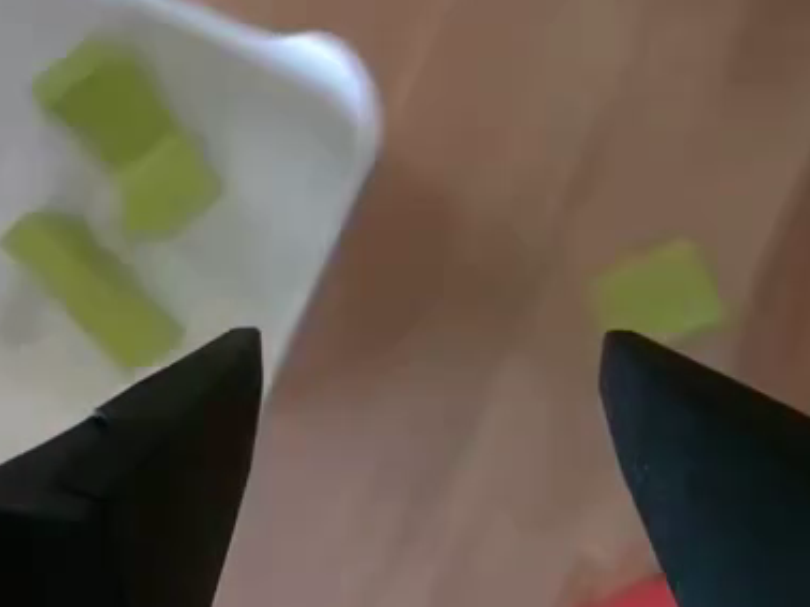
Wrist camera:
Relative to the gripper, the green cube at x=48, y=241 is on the left.
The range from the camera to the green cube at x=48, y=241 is 22.3 centimetres.
